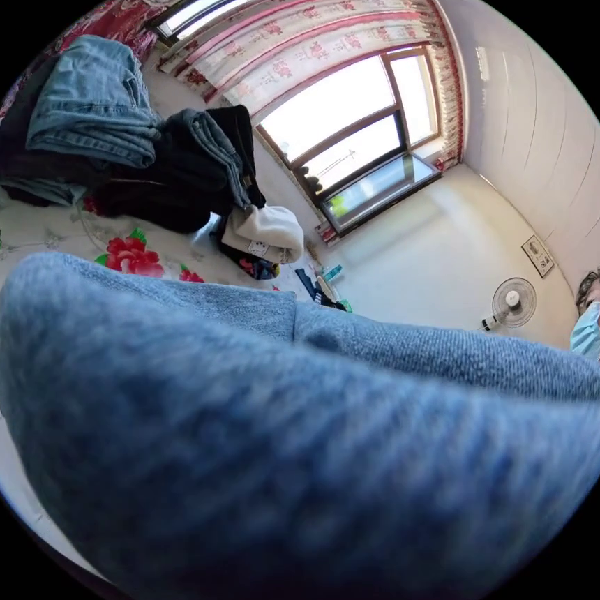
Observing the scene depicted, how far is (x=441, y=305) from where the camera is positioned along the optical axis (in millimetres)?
1749

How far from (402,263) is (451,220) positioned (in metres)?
0.838

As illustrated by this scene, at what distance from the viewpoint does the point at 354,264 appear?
2.261 m

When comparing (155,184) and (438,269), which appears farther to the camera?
(438,269)

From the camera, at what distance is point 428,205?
1.941 m

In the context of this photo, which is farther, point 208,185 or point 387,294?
point 387,294

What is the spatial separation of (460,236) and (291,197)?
1913mm

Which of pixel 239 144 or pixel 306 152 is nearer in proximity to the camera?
pixel 239 144

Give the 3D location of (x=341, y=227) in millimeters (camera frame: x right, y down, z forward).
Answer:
(479, -831, 2160)

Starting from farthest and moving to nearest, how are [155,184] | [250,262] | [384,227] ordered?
[384,227] → [250,262] → [155,184]

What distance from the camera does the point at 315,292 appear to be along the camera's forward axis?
153.3 cm

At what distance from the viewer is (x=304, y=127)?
150.3 centimetres

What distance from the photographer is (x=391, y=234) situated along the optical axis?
82.90 inches

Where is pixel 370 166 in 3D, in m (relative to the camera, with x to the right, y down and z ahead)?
(0.906, -1.701, 2.089)

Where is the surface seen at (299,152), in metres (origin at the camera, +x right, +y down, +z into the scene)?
(0.001, -1.565, 1.756)

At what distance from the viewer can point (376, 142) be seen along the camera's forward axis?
1.819 meters

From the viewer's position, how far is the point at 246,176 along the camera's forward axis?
0.519 metres

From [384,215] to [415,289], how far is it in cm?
97.7

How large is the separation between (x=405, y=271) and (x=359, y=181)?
4.289ft

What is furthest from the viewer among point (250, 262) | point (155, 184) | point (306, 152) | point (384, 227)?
point (384, 227)

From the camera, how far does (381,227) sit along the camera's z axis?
2163 mm

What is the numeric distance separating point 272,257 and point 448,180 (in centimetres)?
269.3

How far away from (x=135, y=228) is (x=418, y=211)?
2.603 m
